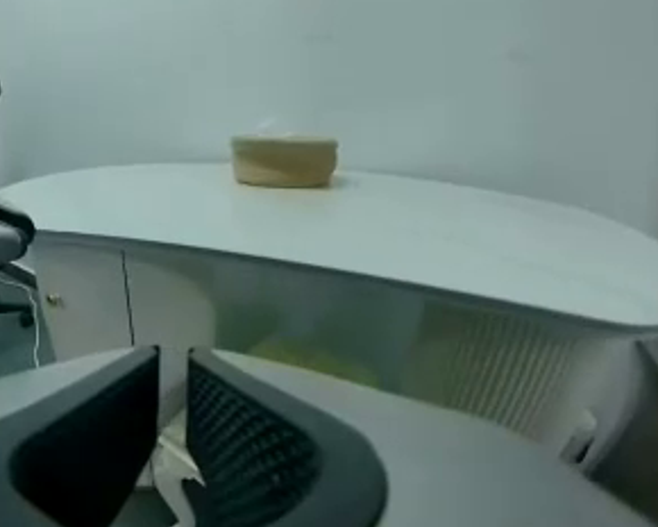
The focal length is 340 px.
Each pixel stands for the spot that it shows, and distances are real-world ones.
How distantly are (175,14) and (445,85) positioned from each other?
2.425 ft

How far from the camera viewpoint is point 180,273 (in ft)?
1.86

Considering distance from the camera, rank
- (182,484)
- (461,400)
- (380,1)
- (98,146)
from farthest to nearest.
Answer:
(98,146)
(380,1)
(182,484)
(461,400)

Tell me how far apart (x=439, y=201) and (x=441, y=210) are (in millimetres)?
58

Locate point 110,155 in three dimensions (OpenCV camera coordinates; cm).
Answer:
(-72.6, -35.6, 95.9)

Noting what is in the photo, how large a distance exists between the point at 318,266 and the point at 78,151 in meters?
1.15

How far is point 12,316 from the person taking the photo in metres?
1.17

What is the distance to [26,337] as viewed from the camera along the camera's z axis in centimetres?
109.7

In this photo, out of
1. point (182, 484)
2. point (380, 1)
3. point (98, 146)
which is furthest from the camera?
point (98, 146)

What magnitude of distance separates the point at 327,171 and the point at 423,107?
0.968 ft

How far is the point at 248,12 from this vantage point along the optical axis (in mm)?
721

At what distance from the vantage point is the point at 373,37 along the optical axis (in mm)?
719

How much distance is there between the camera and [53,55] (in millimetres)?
833

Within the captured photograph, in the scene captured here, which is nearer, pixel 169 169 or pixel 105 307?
pixel 105 307

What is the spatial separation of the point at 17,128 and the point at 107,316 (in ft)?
4.19

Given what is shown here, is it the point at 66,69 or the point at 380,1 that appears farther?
the point at 66,69

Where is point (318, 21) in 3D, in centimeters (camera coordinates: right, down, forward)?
(1.9, -56.0, 71.6)

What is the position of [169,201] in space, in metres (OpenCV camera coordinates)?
(-0.260, -0.099, 0.522)

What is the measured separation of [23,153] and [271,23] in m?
1.26

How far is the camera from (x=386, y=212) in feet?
1.83

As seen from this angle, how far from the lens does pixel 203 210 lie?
496 mm

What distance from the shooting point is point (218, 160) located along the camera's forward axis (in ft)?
2.94
